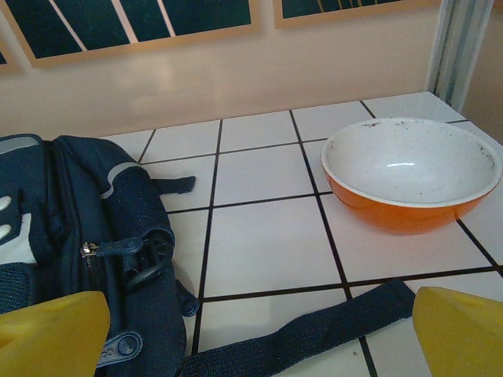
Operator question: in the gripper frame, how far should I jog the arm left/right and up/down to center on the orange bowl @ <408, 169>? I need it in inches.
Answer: Right: 5.1 in, down: 1.0 in
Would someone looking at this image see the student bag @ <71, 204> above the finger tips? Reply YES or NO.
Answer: YES
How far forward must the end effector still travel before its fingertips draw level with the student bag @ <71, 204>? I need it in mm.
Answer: 145 mm
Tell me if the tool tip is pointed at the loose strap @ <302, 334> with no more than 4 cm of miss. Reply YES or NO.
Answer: NO
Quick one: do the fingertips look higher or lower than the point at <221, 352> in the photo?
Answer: Higher
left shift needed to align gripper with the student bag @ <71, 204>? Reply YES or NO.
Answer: YES
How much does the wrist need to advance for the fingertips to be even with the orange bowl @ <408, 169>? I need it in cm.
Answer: 17.2 cm
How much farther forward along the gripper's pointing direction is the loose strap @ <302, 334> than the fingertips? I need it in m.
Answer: 0.055 m
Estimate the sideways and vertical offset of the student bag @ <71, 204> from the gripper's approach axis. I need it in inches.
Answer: Left: 5.7 in, down: 1.8 in
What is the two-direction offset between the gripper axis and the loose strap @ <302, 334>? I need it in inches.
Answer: Right: 1.1 in, down: 3.2 in
